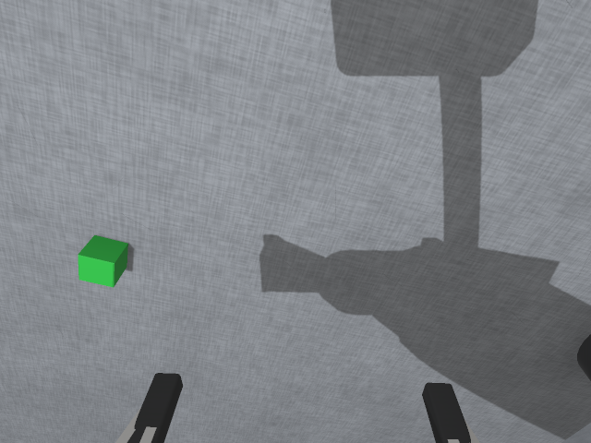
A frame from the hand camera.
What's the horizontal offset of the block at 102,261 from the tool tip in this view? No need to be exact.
From here, 12cm to the left.
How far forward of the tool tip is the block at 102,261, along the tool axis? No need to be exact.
Estimated 9cm.
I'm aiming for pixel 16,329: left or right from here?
Left, that's it.
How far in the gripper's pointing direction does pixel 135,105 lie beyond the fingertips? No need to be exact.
About 11cm, forward only.
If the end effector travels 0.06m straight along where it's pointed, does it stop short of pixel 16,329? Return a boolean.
true
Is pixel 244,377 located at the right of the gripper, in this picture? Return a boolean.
false
